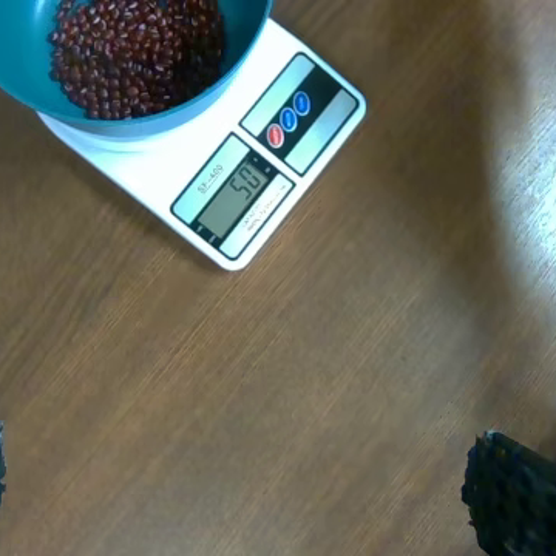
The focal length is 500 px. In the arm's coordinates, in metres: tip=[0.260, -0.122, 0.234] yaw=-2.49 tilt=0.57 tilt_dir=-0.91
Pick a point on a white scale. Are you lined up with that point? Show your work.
White scale: at (220, 175)
Where the gripper would land: (242, 371)
Offset right in the image ≈ -0.017 m
Offset up in the image ≈ 0.128 m
Image right, in the arm's axes = (cos(yaw), sin(yaw)) = (cos(-2.49), sin(-2.49)) = (-0.795, -0.606)
Image up, in the arm's axes = (-sin(yaw), cos(yaw)) = (0.606, -0.795)
Move = offset right × image right + offset up × image up = -0.017 × (-0.795, -0.606) + 0.128 × (0.606, -0.795) = (0.091, -0.091) m
New position = tip + move = (0.260, -0.122) + (0.091, -0.091) = (0.351, -0.213) m
Distance to move = √(0.091² + (-0.091)²) = 0.129 m
Lined up (within 0.02 m)? 0.129 ≥ 0.02, so no
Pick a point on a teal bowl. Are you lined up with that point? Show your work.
Teal bowl: at (3, 25)
Where the gripper would land: (242, 371)
Offset right in the image ≈ -0.138 m
Offset up in the image ≈ 0.197 m
Image right, in the arm's axes = (cos(yaw), sin(yaw)) = (cos(-2.49), sin(-2.49)) = (-0.795, -0.606)
Image up, in the arm's axes = (-sin(yaw), cos(yaw)) = (0.606, -0.795)
Move = offset right × image right + offset up × image up = -0.138 × (-0.795, -0.606) + 0.197 × (0.606, -0.795) = (0.229, -0.073) m
New position = tip + move = (0.260, -0.122) + (0.229, -0.073) = (0.489, -0.195) m
Distance to move = √(0.229² + (-0.073)²) = 0.240 m
Lined up (within 0.02 m)? 0.240 ≥ 0.02, so no
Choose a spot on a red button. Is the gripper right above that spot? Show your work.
Red button: at (275, 133)
Where the gripper would land: (242, 371)
Offset right in the image ≈ 0.020 m
Offset up in the image ≈ 0.158 m
Image right, in the arm's axes = (cos(yaw), sin(yaw)) = (cos(-2.49), sin(-2.49)) = (-0.795, -0.606)
Image up, in the arm's axes = (-sin(yaw), cos(yaw)) = (0.606, -0.795)
Move = offset right × image right + offset up × image up = 0.020 × (-0.795, -0.606) + 0.158 × (0.606, -0.795) = (0.080, -0.138) m
New position = tip + move = (0.260, -0.122) + (0.080, -0.138) = (0.340, -0.260) m
Distance to move = √(0.080² + (-0.138)²) = 0.160 m
Lined up (within 0.02 m)? 0.160 ≥ 0.02, so no
